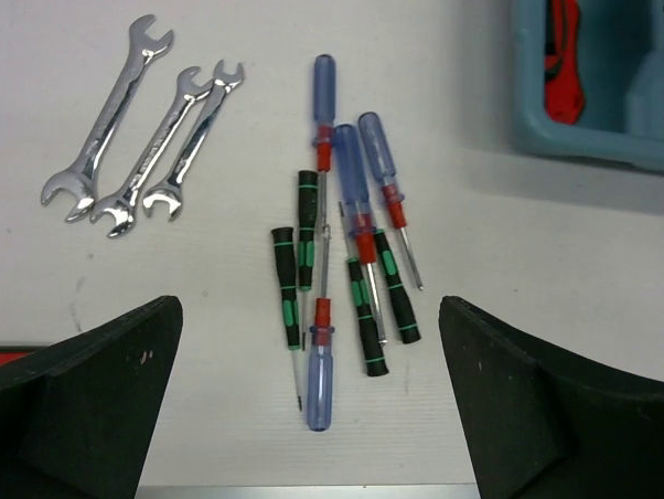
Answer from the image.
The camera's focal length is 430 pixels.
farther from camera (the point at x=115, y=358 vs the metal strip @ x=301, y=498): metal strip @ x=301, y=498
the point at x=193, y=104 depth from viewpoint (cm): 35.8
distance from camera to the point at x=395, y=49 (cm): 40.2
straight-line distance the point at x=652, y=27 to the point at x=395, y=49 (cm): 21.3
